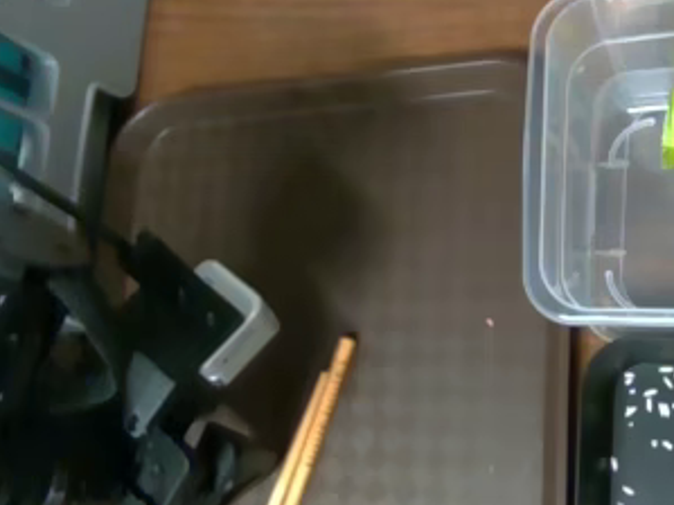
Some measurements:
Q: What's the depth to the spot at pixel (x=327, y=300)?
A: 42 centimeters
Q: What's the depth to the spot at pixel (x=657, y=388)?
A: 32 centimeters
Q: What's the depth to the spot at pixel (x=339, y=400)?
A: 40 centimeters
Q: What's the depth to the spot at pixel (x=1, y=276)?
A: 24 centimeters
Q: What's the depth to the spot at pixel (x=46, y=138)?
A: 47 centimeters
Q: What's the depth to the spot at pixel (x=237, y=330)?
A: 33 centimeters
